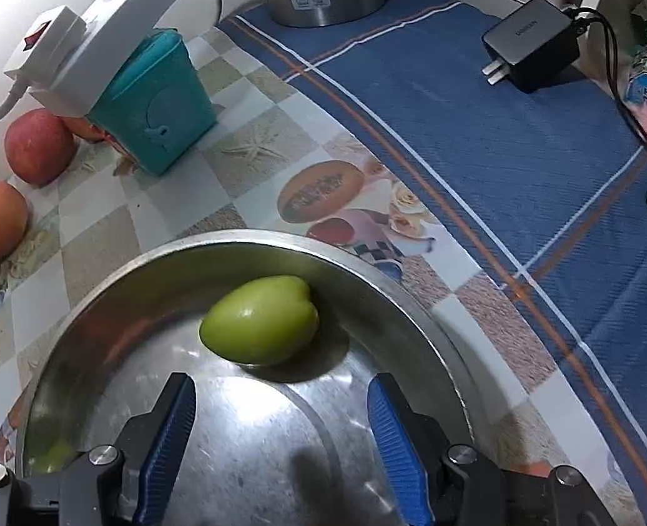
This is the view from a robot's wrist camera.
Looking at this photo, is pixel (x=39, y=185) farther from the camera than pixel (x=331, y=151)? Answer yes or no. Yes
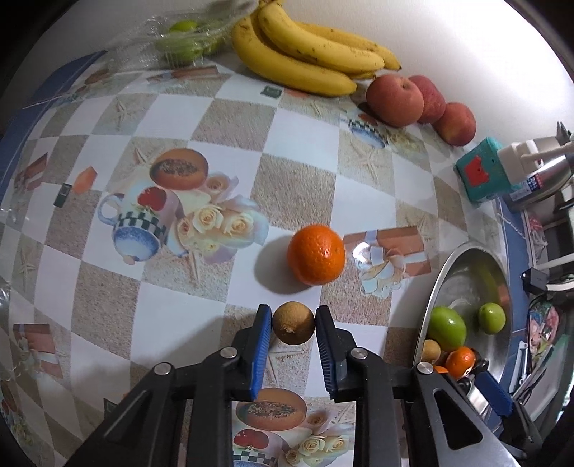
Looking at this photo, is pixel (x=230, y=128) farther from the camera than pixel (x=140, y=350)? Answer yes or no. Yes
